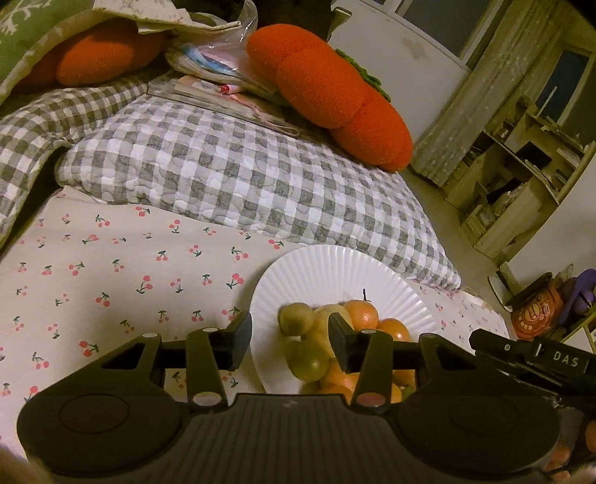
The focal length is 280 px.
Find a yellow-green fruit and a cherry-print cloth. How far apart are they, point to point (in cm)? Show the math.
Yellow-green fruit: pixel (297, 318), depth: about 20.5 cm
Cherry-print cloth: pixel (94, 276), depth: about 19.9 cm
Gap across the image: about 17.9 cm
Depth gap = 20.5 - 19.9 = 0.6 cm
Total distance = sqrt(gap across the image^2 + depth gap^2) = sqrt(17.9^2 + 0.6^2) = 17.9 cm
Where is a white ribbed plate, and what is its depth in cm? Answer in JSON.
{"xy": [315, 274], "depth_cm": 26.4}
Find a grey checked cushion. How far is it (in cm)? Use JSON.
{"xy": [199, 164], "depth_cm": 26.9}
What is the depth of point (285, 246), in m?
0.31
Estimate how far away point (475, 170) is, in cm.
178.7
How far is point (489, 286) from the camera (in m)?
1.37
